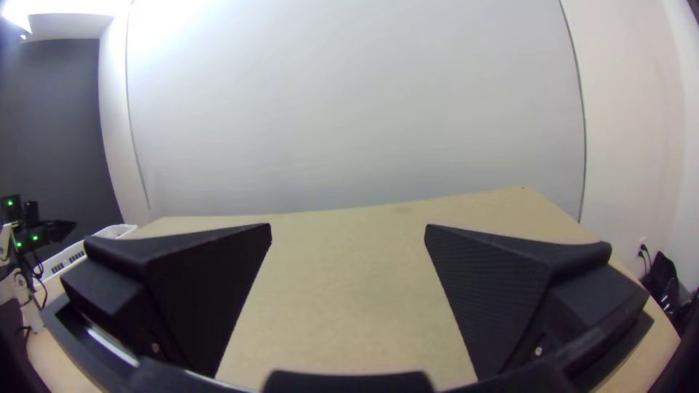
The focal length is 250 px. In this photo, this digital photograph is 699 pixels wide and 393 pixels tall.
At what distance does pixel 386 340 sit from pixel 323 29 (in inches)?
27.79

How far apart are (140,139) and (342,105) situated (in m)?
1.048

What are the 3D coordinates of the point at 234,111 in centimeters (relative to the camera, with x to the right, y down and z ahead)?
(-37.6, -18.0, 74.1)

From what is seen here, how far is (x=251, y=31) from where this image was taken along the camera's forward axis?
26.27 inches

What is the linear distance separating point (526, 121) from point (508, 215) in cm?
34.2

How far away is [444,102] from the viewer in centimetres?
60.0

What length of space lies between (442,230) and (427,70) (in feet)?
1.946

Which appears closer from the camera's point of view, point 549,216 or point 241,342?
point 241,342

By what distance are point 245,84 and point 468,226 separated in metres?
0.719

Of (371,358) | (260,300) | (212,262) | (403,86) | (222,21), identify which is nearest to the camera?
(212,262)

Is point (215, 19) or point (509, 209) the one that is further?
point (215, 19)

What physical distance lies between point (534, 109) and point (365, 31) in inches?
20.30

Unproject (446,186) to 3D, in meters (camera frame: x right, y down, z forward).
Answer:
(0.263, 0.054, 0.647)

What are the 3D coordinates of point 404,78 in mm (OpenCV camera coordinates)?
(140, -227, 610)

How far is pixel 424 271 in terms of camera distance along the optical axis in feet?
0.978

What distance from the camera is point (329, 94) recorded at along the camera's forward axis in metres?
0.663

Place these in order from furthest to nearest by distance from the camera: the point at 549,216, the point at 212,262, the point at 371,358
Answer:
1. the point at 549,216
2. the point at 371,358
3. the point at 212,262

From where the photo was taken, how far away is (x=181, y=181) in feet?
2.867

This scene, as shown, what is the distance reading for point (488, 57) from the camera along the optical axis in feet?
1.780

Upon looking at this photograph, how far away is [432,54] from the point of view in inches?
22.73

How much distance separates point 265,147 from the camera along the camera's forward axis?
0.742 meters

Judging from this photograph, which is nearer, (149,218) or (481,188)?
(481,188)

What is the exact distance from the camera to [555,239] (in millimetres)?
260
